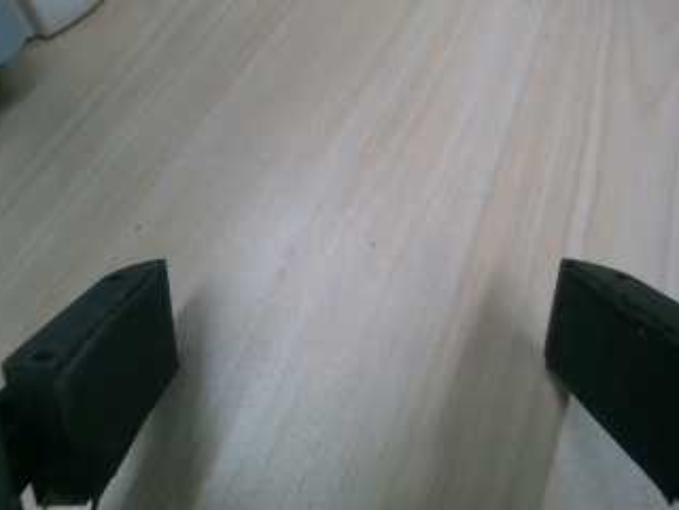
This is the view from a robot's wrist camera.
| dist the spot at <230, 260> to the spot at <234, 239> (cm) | 0.6 |
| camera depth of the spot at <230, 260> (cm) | 11.2 |
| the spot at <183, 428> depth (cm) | 9.3 |
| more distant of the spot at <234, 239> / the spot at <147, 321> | spot at <234, 239> |
